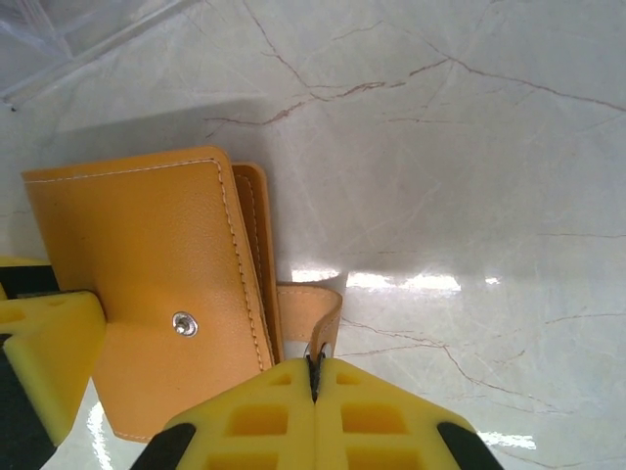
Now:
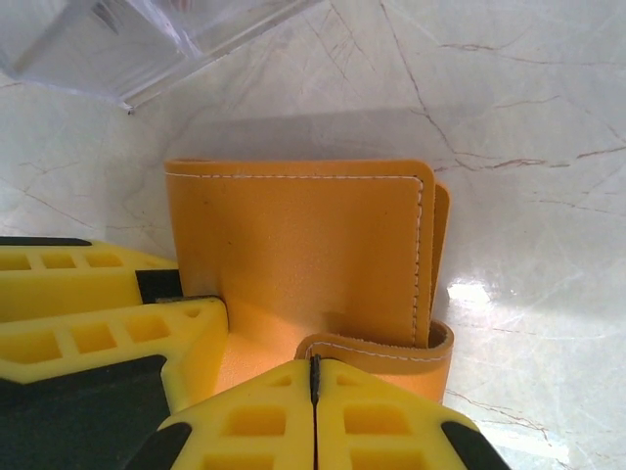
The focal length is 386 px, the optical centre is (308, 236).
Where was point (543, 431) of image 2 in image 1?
[445, 348]
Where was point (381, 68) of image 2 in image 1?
[230, 17]
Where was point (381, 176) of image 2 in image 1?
moved
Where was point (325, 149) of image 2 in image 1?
[197, 101]
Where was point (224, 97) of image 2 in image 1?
[100, 66]
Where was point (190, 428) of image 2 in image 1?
on the gripper
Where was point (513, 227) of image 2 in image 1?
[372, 150]
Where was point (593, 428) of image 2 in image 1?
[485, 335]
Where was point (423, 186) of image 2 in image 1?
moved
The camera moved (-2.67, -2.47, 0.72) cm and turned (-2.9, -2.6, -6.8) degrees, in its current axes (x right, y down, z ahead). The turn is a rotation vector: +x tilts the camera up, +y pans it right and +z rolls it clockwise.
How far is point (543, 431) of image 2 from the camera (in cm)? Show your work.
Same point in image 1: (445, 348)
Lens distortion: small
Without the rotation = (445, 348) rotated by (2.9, 2.6, 6.8) degrees = (450, 345)
Shift in x = 450 - 543 = -93 px
Pixels from centre = 450 - 308 = 142 px
Depth = (focal length * move right - pixels from centre * move ahead) / shift = (386 * (-2.67) - 142 * 0.72) / (-93) = (-1030.62 - 102.24) / (-93) = -1132.86 / (-93) = 12.2 cm
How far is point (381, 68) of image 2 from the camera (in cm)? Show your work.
Same point in image 1: (230, 17)
Lens distortion: small
Without the rotation = (230, 17) rotated by (2.9, 2.6, 6.8) degrees = (274, -15)
Shift in x = 274 - 381 = -107 px
Pixels from centre = 274 - 308 = -34 px
Depth = (focal length * move right - pixels from centre * move ahead) / shift = (386 * (-2.67) - (-34) * 0.72) / (-107) = (-1030.62 - (-24.48)) / (-107) = -1006.14 / (-107) = 9.4 cm
